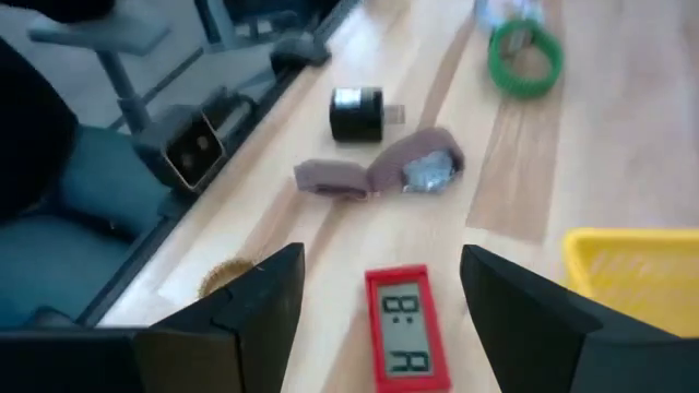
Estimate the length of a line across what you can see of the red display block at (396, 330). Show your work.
Actual size ≈ 3.3 cm
Edge pixels: (371, 333), (438, 326)
Size in the image = √((438 − 371)² + (333 − 326)²) = 67 px
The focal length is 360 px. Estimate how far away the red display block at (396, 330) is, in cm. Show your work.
Distance = focal length × actual size ÷ size in the image = 360 × 3.3 ÷ 67 = 17.7 cm
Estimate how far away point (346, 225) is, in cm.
23.1
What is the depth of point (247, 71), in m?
1.64
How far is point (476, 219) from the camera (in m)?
0.22
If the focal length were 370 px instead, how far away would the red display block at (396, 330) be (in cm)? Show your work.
Distance = focal length × actual size ÷ size in the image = 370 × 3.3 ÷ 67 = 18.2 cm
